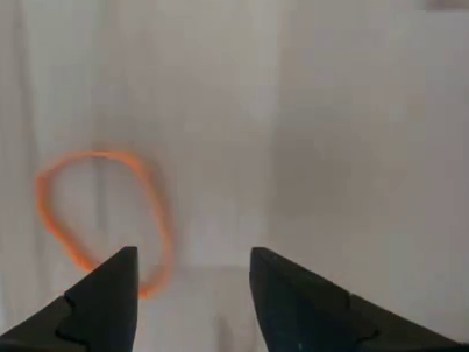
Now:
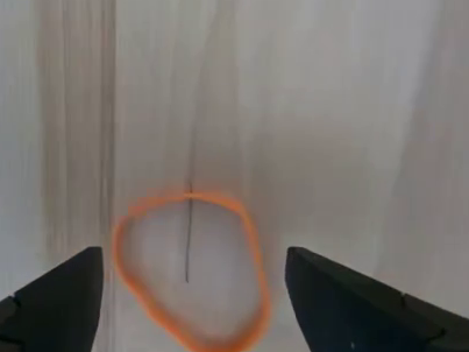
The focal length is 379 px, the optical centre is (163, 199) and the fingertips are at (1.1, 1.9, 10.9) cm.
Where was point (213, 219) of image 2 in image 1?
[119, 173]
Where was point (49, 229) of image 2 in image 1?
out of view
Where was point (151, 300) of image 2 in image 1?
[75, 248]
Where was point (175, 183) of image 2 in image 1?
[85, 143]
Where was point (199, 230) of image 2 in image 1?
[108, 182]
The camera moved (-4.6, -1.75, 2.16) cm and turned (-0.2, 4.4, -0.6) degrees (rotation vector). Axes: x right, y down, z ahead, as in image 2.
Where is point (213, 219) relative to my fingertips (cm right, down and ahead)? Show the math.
Same point in image 1: (119, 173)
Lens distortion: small
Corrected for the turn = (119, 173) rotated by (0.2, -4.4, 0.6) degrees = (89, 171)
Shift in x = 89 − 213 = -124 px
Pixels from centre = 89 − 163 = -74 px
Depth = (focal length × move right − pixels from centre × move ahead) ÷ shift = (379 × (-4.6) − (-74) × 2.16) ÷ (-124) = (-1743.4 − (-159.84)) ÷ (-124) = -1583.56 ÷ (-124) = 12.8 cm
Right of the camera = (x − centre x) × depth ÷ focal length = (213 − 163) × 12.8 ÷ 379 = 1.7 cm
Down from the camera = (y − centre y) × depth ÷ focal length = (219 − 199) × 12.8 ÷ 379 = 0.7 cm
From the fingertips = (right, down, depth) − fingertips = (1.7, 0.7, 12.8) − (1.1, 1.9, 10.9) = (0.6, -1.2, 1.9) cm
Between the fingers? no
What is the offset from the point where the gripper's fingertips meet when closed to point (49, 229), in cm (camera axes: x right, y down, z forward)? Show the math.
Same point in image 1: out of view, so can't triangulate
Depth ≈ 13.0 cm
Right of the camera = (x − centre x) × depth ÷ focal length = (49 − 163) × 13.0 ÷ 379 = -3.9 cm
Down from the camera = (y − centre y) × depth ÷ focal length = (229 − 199) × 13.0 ÷ 379 = 1.0 cm
From the fingertips = (right, down, depth) − fingertips = (-3.9, 1.0, 13.0) − (1.1, 1.9, 10.9) = (-5.0, -0.9, 2.1) cm
Between the fingers? no
